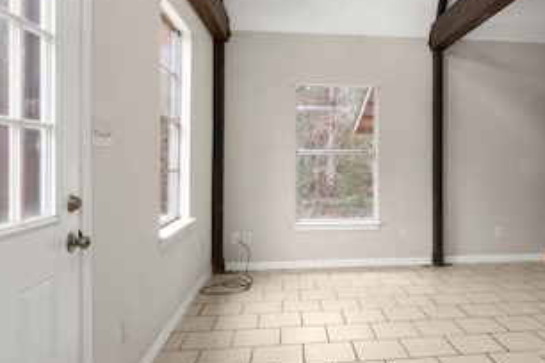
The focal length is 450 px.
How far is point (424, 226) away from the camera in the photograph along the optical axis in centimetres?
492

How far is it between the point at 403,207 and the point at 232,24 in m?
2.77

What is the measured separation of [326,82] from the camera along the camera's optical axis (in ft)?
16.1

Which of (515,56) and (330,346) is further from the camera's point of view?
(515,56)

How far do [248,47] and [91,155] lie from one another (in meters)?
3.36

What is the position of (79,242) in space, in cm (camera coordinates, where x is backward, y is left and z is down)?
(-178, 67, 22)

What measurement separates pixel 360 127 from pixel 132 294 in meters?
3.31

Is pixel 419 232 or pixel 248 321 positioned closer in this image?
pixel 248 321

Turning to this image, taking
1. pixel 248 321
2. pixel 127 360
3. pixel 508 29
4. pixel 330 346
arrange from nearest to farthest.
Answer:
pixel 127 360, pixel 330 346, pixel 248 321, pixel 508 29

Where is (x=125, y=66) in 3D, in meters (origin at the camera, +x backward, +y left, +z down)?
(-2.26, 0.66, -0.55)

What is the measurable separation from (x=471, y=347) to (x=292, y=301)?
1570 millimetres

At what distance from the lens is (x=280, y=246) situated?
500cm

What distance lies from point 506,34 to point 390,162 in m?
2.07

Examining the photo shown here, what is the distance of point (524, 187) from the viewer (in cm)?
486

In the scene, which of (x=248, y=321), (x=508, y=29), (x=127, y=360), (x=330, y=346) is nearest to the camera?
(x=127, y=360)

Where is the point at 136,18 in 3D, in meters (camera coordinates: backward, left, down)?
(-2.40, 0.66, -0.83)

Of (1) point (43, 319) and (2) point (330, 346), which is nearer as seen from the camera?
(1) point (43, 319)

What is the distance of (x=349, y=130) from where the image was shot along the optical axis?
500 centimetres

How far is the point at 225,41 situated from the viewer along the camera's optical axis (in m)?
4.89

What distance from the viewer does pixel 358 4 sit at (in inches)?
183

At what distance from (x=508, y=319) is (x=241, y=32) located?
152 inches

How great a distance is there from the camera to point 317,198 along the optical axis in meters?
5.07

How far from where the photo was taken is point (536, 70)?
484cm
